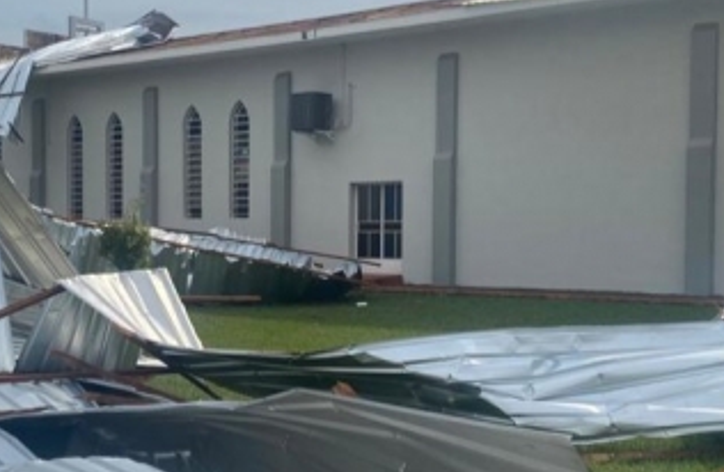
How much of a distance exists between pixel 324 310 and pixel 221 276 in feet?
5.73

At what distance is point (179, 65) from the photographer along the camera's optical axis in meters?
24.7

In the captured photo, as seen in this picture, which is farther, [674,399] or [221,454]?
[674,399]

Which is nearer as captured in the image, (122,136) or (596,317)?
(596,317)

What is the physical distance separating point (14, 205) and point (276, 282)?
1018cm

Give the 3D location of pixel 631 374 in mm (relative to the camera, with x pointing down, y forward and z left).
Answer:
(700, 6392, -1350)

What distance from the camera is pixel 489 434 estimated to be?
3.99 m

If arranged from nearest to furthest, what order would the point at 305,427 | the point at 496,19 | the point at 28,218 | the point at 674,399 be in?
the point at 305,427, the point at 674,399, the point at 28,218, the point at 496,19

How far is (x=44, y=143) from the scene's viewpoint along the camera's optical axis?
2824 cm

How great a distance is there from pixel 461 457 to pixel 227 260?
14.8 metres

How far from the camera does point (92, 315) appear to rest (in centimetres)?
738

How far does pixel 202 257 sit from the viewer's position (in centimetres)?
1868

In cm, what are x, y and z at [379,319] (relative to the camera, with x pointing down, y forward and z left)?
(112, 1674, -22)

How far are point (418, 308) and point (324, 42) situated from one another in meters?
6.12

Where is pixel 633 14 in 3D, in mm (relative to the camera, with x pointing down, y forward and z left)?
(-3246, 18978, -3980)

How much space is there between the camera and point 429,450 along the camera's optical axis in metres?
4.12

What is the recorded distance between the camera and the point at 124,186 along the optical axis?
2630 centimetres

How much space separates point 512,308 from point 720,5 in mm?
5152

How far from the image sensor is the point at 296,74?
2300 cm

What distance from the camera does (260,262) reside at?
61.4 feet

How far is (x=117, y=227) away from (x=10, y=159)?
1216cm

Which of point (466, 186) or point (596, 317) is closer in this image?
point (596, 317)

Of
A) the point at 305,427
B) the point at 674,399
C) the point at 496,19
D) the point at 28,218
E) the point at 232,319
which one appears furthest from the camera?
the point at 496,19
